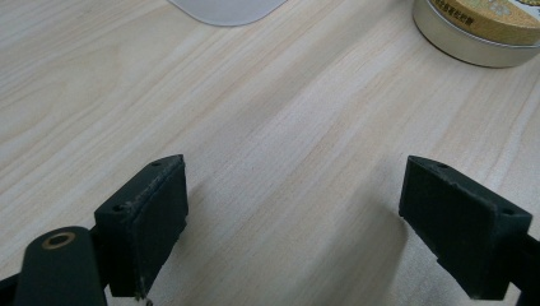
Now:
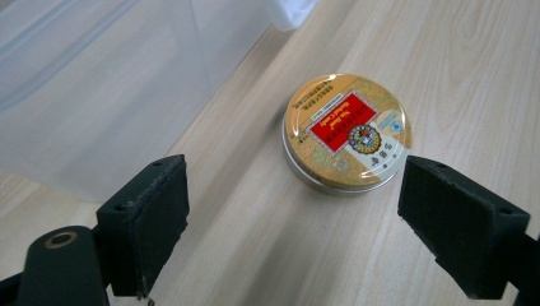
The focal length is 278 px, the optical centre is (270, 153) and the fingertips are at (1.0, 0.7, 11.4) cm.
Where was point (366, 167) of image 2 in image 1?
[531, 16]
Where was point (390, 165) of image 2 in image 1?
out of view
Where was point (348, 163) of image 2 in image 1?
[508, 9]
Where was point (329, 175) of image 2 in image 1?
[486, 15]
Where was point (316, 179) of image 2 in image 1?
[465, 24]
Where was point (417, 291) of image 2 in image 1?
out of view
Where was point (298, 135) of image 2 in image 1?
out of view
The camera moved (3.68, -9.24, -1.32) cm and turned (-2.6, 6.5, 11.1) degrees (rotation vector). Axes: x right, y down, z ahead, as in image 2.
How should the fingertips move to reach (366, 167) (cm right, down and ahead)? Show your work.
In image 1: (531, 16)
Lens distortion: small
Corrected for the turn = (531, 16) rotated by (2.6, -6.5, -11.1) degrees = (454, -29)
Shift in y = -29 − 167 = -196 px
Pixels from centre = -29 − 153 = -182 px
Depth = (focal length × move down − pixels from centre × move ahead) ÷ shift = (278 × (-9.24) − (-182) × (-1.32)) ÷ (-196) = (-2568.72 − 240.24) ÷ (-196) = -2808.96 ÷ (-196) = 14.3 cm
Right of the camera = (x − centre x) × depth ÷ focal length = (366 − 270) × 14.3 ÷ 278 = 4.9 cm
Down from the camera = (y − centre y) × depth ÷ focal length = (167 − 153) × 14.3 ÷ 278 = 0.7 cm
From the fingertips = (right, down, depth) − fingertips = (4.9, 0.7, 14.3) − (1.0, 0.7, 11.4) = (3.9, 0.0, 2.9) cm
Is that point where the fingertips would close? no
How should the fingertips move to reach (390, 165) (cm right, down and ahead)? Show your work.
In image 1: out of view, so can't triangulate
Depth ≈ 14.3 cm
Right of the camera = (x − centre x) × depth ÷ focal length = (390 − 270) × 14.3 ÷ 278 = 6.2 cm
Down from the camera = (y − centre y) × depth ÷ focal length = (165 − 153) × 14.3 ÷ 278 = 0.6 cm
From the fingertips = (right, down, depth) − fingertips = (6.2, 0.6, 14.3) − (1.0, 0.7, 11.4) = (5.2, -0.1, 2.9) cm
Is that point where the fingertips would close? no
